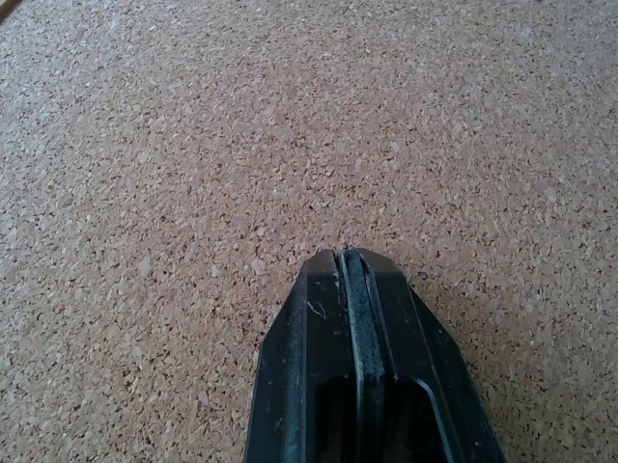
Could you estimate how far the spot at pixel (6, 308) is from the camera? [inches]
4.2 in.
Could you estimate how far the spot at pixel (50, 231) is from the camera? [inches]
4.5 in.
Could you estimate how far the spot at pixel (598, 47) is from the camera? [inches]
5.3 in.
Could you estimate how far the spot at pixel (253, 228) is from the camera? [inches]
4.4 in.
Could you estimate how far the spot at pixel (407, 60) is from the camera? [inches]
5.3 in.
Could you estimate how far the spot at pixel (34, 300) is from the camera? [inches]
4.2 in.
